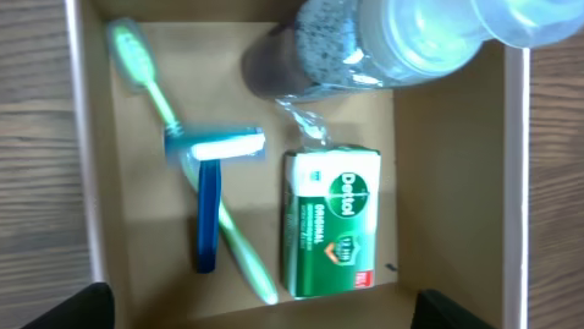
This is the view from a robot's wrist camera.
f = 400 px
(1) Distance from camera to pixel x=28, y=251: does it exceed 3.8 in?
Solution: Yes
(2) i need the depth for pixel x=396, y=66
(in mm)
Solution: 141 mm, roughly.
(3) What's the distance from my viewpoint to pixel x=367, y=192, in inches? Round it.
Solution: That's 10 in.
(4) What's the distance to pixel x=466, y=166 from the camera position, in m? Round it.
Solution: Approximately 0.22 m.
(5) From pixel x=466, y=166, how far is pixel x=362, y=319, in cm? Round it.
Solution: That's roughly 11 cm.
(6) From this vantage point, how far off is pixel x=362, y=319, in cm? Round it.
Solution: 25 cm from the camera.
